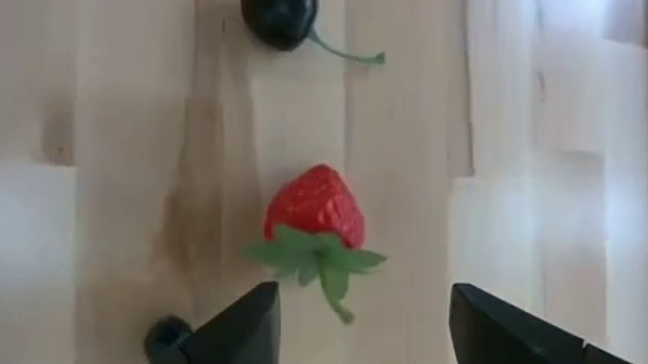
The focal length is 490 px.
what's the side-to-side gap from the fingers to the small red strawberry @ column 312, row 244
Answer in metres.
Left: 0.016 m
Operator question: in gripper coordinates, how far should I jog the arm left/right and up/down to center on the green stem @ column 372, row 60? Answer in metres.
Right: 0.005 m; up: 0.049 m
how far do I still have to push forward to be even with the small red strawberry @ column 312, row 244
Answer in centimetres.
Approximately 3.3 cm
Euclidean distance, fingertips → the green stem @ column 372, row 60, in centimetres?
Approximately 10.9 cm
